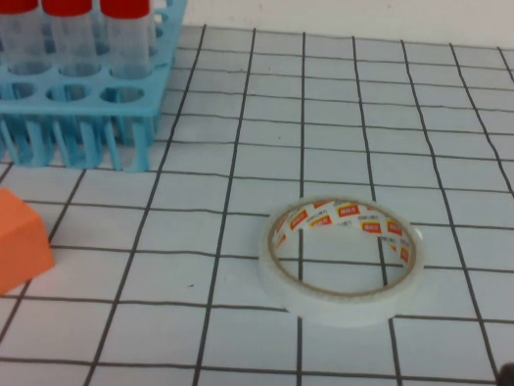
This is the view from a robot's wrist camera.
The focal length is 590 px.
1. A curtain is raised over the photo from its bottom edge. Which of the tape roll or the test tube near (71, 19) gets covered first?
the tape roll
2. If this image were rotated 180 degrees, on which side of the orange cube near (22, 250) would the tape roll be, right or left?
left
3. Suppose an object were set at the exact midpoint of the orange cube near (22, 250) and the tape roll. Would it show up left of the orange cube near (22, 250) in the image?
no
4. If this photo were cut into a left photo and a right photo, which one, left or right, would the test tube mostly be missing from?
right
